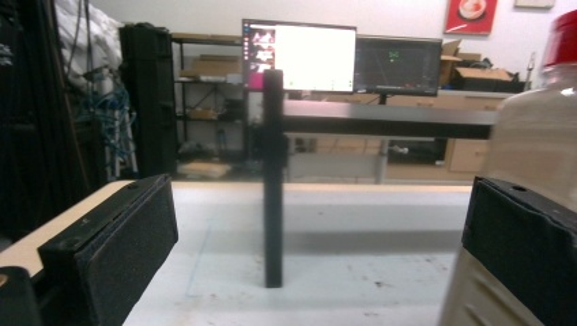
Distance from camera to the jar at <538, 128>: does it exceed 0.7 ft? Answer yes or no. no
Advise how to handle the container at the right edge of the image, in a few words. Grip its sides gently, keeping it upright.
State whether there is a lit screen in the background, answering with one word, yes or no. Yes
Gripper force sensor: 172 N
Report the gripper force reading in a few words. 172 N
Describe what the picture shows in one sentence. Two black gripper fingers frame a white tabletop with a dark upright post and horizontal bar, a red-capped translucent container on the right, and monitors and shelves in the background.
